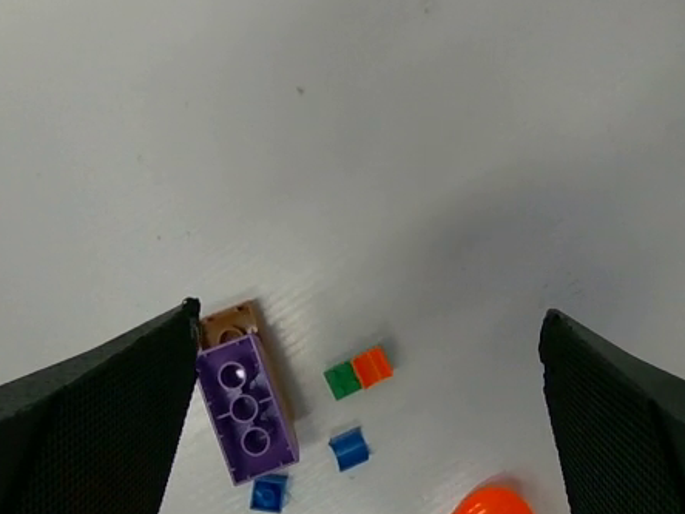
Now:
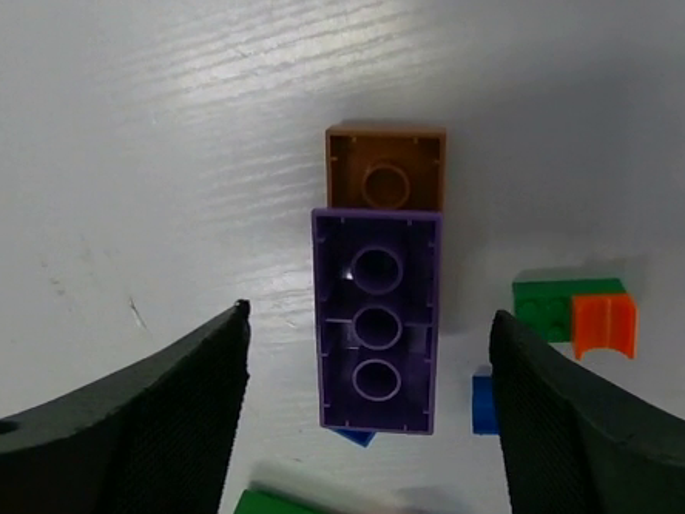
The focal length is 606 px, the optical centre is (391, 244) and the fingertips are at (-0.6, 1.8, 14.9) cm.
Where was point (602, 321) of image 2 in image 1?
[370, 365]
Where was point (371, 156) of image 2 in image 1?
[219, 327]
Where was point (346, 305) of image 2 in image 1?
[224, 403]
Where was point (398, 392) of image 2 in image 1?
[270, 443]
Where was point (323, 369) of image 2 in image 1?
[222, 444]
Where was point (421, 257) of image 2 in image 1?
[253, 361]
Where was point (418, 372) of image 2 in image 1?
[275, 425]
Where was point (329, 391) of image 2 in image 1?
[231, 459]
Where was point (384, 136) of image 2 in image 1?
[223, 314]
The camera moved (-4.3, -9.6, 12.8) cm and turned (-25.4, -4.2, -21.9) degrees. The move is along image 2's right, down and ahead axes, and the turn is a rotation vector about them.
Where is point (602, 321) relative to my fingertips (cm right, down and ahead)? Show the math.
Same point in image 1: (370, 365)
Lens distortion: small
Without the rotation = (370, 365) rotated by (25.4, 4.2, 21.9) degrees = (422, 90)
Shift in y = 90 − 321 = -231 px
Pixels from centre = 90 − 244 = -154 px
Depth = (focal length × move down − pixels from centre × move ahead) / shift = (606 × (-9.6) − (-154) × 12.8) / (-231) = (-5817.6 − (-1971.2)) / (-231) = -3846.4 / (-231) = 16.7 cm
Right of the camera = (x − centre x) × depth / focal length = (602 − 391) × 16.7 / 606 = 5.8 cm
Down from the camera = (y − centre y) × depth / focal length = (321 − 244) × 16.7 / 606 = 2.1 cm
Offset = (right, down, depth) − fingertips = (5.8, 2.1, 16.7) − (-0.6, 1.8, 14.9) = (6.4, 0.3, 1.8) cm
Is that point where the fingertips would close? no
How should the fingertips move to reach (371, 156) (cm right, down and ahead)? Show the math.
Same point in image 1: (219, 327)
Lens distortion: small
Without the rotation = (219, 327) rotated by (25.4, 4.2, 21.9) degrees = (291, -7)
Shift in y = -7 − 156 = -163 px
Pixels from centre = -7 − 244 = -251 px
Depth = (focal length × move down − pixels from centre × move ahead) / shift = (606 × (-9.6) − (-251) × 12.8) / (-163) = (-5817.6 − (-3212.8)) / (-163) = -2604.8 / (-163) = 16.0 cm
Right of the camera = (x − centre x) × depth / focal length = (371 − 391) × 16.0 / 606 = -0.5 cm
Down from the camera = (y − centre y) × depth / focal length = (156 − 244) × 16.0 / 606 = -2.3 cm
Offset = (right, down, depth) − fingertips = (-0.5, -2.3, 16.0) − (-0.6, 1.8, 14.9) = (0.1, -4.1, 1.1) cm
Is that point where the fingertips would close? no
